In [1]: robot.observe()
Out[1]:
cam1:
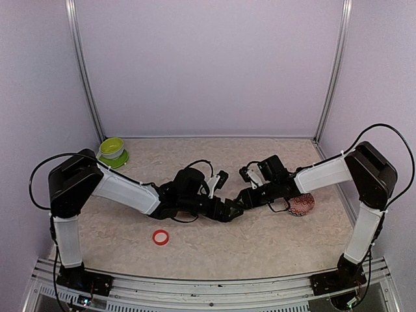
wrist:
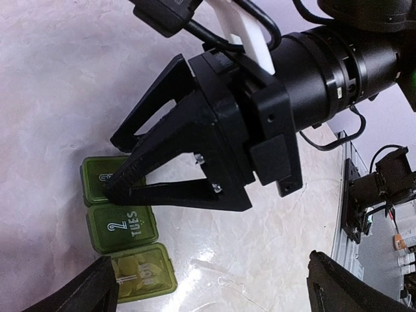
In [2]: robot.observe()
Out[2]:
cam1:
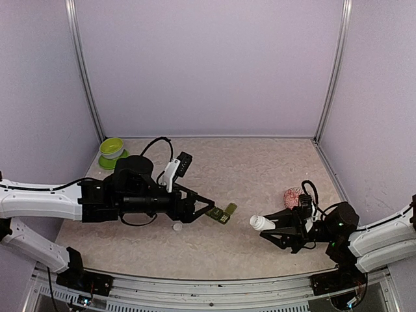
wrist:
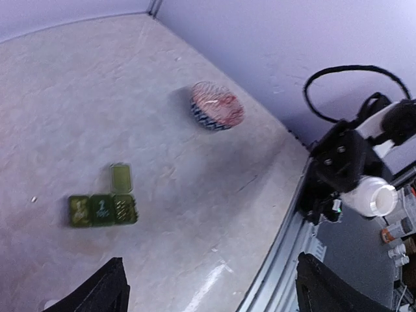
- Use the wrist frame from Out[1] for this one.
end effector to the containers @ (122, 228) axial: 1.1 in
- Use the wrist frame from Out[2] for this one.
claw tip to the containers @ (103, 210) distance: 8.3 in
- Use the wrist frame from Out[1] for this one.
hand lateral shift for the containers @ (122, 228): 2.0 in left
